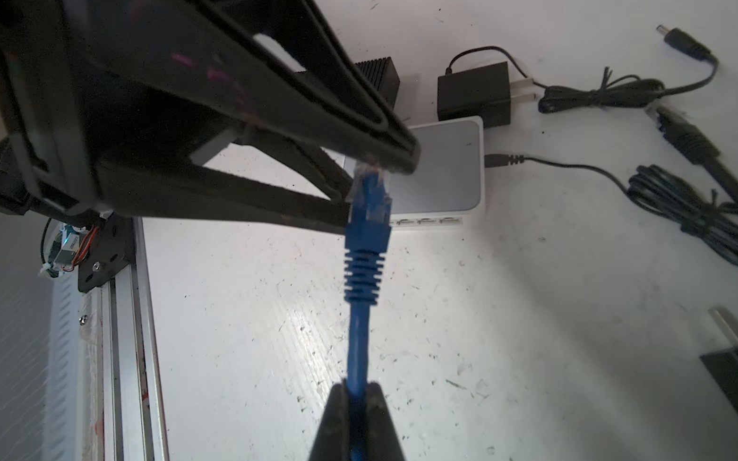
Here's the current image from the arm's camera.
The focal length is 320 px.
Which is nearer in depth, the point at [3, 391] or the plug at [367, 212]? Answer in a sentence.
That's the plug at [367, 212].
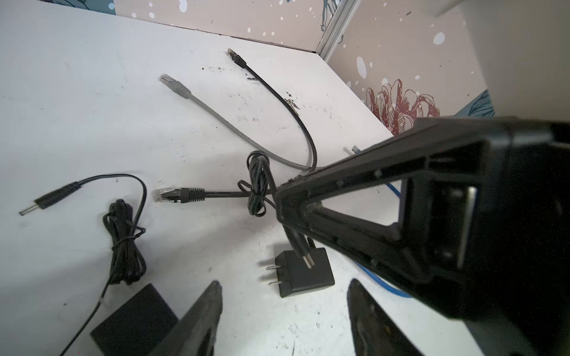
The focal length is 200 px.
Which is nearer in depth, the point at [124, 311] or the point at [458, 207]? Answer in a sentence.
That's the point at [458, 207].
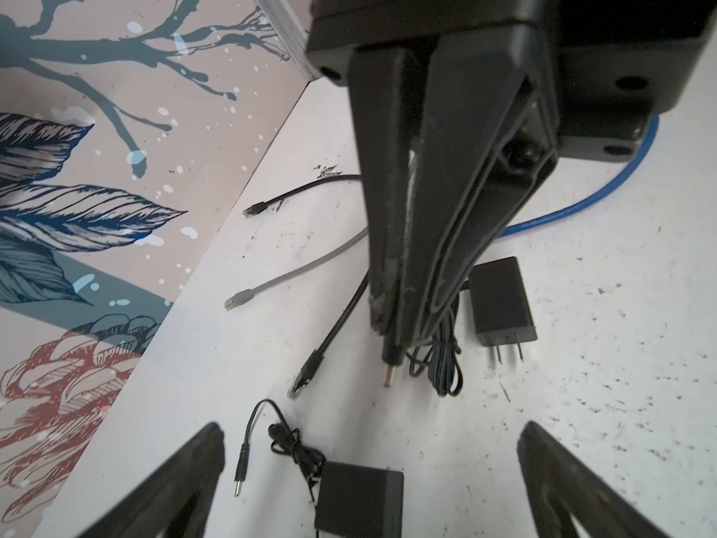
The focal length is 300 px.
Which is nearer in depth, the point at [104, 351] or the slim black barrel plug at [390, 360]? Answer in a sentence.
That's the slim black barrel plug at [390, 360].
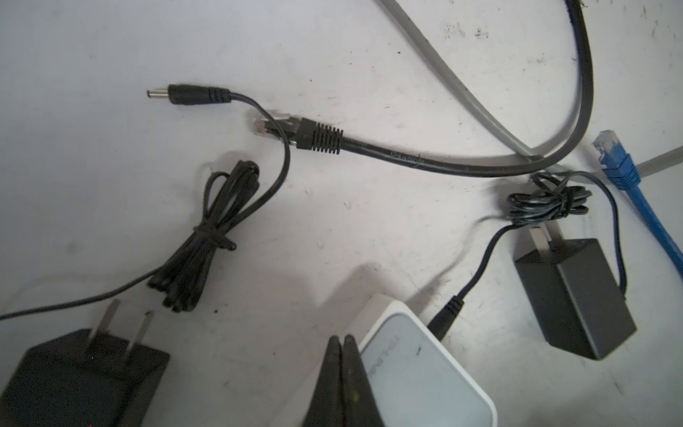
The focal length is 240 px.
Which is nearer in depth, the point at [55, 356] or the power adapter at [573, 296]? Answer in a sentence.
That's the point at [55, 356].
